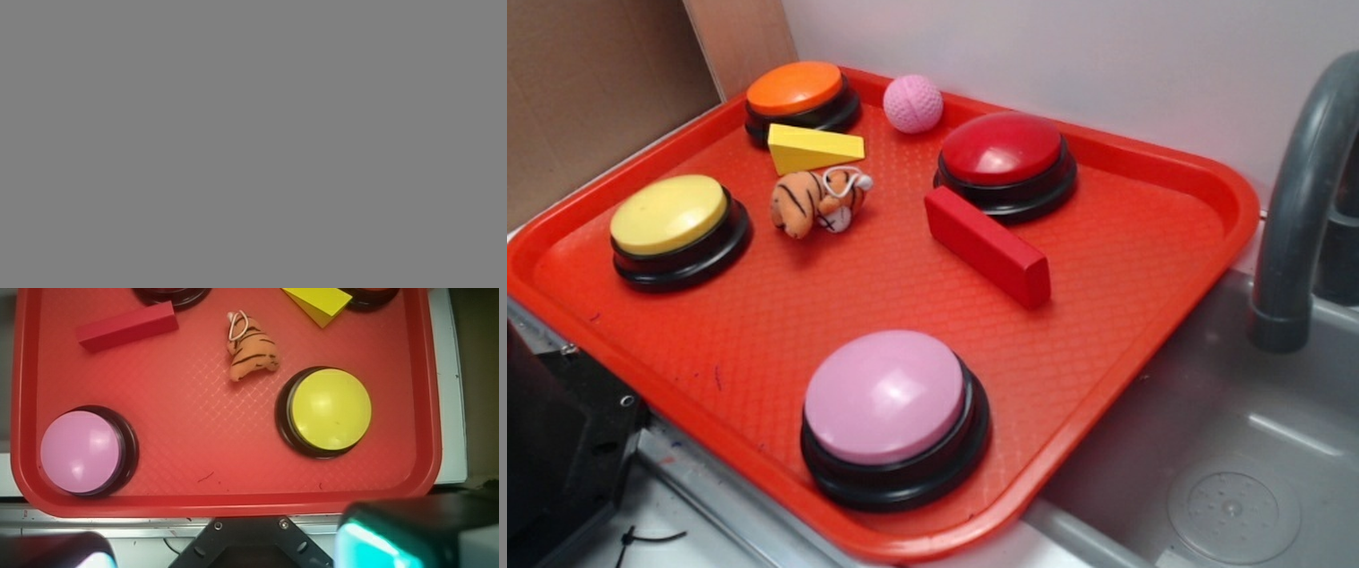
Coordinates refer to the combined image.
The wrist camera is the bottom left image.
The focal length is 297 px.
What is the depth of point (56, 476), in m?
0.243
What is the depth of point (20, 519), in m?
0.281
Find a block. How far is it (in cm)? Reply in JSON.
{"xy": [127, 325], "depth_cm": 26.7}
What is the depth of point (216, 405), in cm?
28.8
